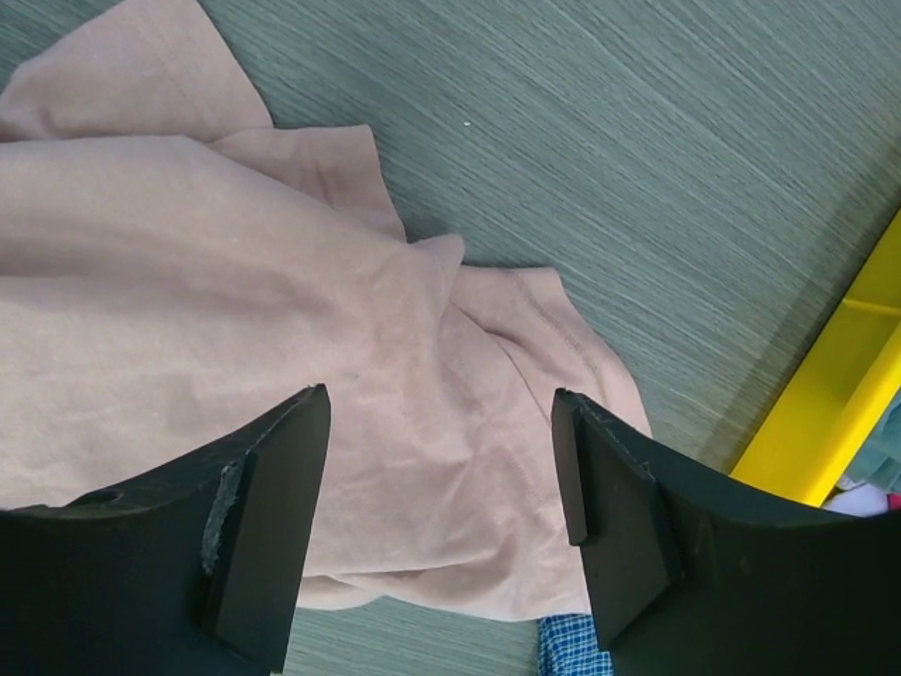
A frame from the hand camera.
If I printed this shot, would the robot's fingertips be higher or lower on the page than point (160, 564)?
Higher
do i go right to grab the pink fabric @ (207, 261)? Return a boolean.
False
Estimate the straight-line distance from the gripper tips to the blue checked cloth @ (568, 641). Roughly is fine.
~25 centimeters
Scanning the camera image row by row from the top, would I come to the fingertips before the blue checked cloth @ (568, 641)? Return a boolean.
True
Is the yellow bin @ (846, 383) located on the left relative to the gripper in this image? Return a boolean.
False
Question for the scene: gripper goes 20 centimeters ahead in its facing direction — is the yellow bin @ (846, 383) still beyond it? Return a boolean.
False
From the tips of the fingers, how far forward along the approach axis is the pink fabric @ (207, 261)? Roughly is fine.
~8 centimeters
